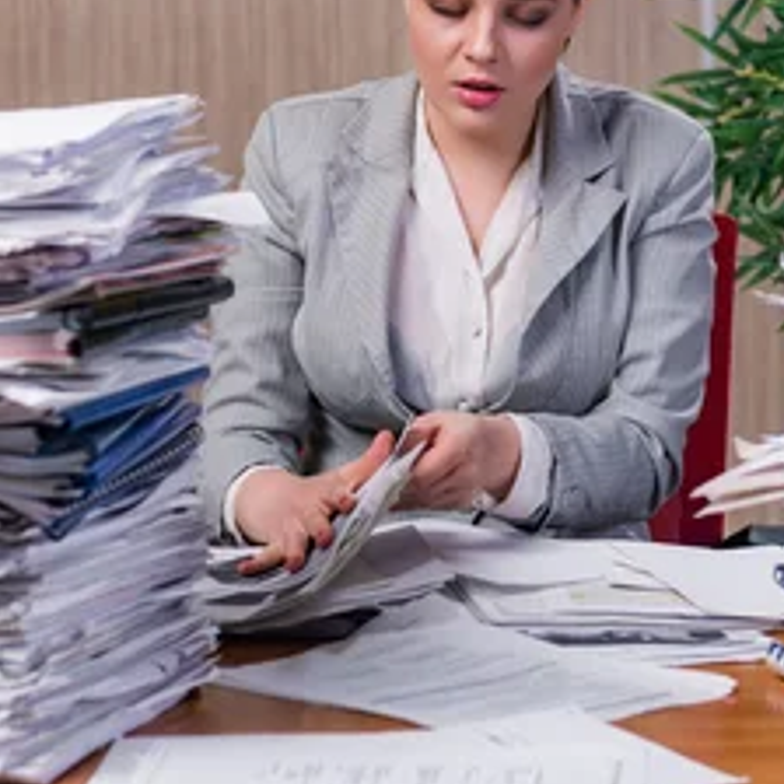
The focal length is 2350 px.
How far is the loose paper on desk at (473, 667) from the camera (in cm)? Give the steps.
Endpoints: (218, 674), (732, 687)
Real size ≈ 36.0 cm
Size in pixels = √((732 − 218)² + (687 − 674)²) = 514 px
Depth = focal length × real size / size in pixels = 2350 × 36.0 / 514 = 164.6 cm
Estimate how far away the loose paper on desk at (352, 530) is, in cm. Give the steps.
Endpoints: (199, 583), (413, 471)
Real size ≈ 18.3 cm
Size in pixels = √((413 − 199)² + (583 − 471)²) = 242 px
Depth = focal length × real size / size in pixels = 2350 × 18.3 / 242 = 177.7 cm
